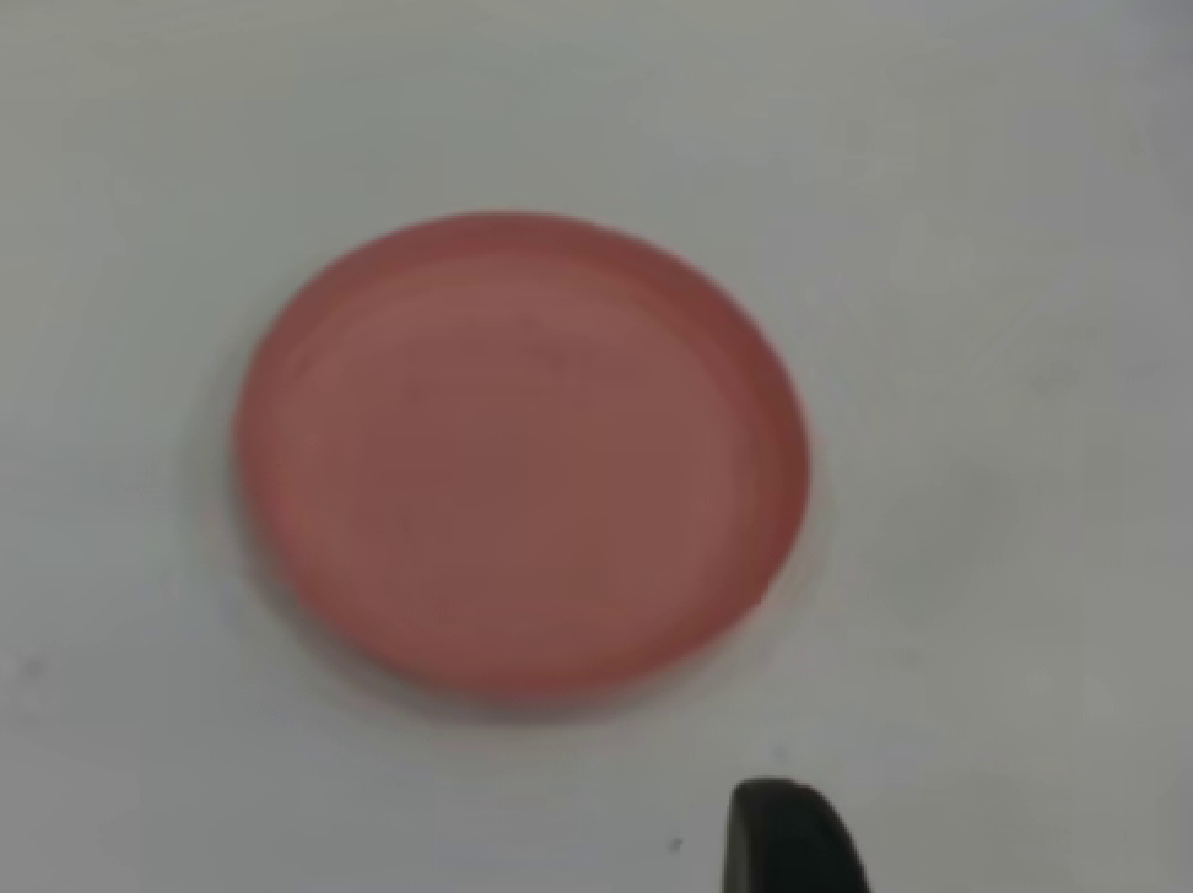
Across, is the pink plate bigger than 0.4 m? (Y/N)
N.

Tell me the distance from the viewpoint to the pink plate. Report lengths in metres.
0.537 m.

